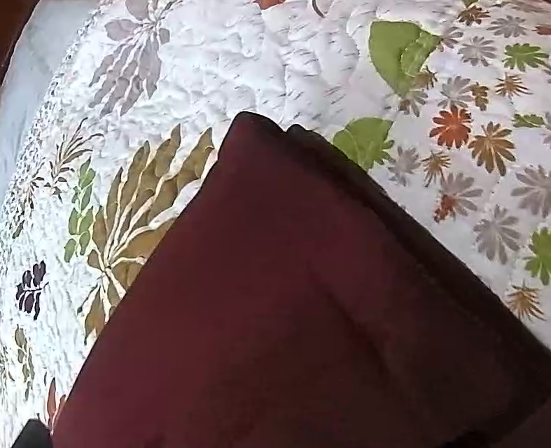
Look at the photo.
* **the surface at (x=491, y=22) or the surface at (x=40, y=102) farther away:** surface at (x=40, y=102)
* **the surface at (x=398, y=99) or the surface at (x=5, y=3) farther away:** surface at (x=5, y=3)
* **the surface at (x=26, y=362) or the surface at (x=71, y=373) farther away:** surface at (x=26, y=362)
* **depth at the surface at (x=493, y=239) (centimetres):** 10
